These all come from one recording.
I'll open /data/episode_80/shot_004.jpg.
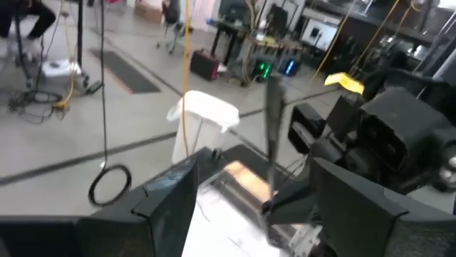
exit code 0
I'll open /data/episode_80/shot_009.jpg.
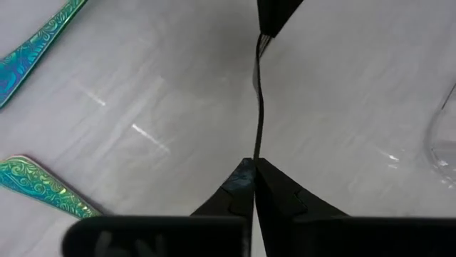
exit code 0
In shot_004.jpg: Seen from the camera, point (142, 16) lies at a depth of 6.02 meters.
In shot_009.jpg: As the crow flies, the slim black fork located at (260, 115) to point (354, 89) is 0.08 meters.
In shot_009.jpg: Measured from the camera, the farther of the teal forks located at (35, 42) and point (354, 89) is point (354, 89).
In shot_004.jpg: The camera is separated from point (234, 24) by 4.11 meters.
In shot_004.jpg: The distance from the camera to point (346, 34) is 5.32 meters.
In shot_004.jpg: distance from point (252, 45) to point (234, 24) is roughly 0.57 meters
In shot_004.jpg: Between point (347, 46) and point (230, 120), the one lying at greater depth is point (347, 46).
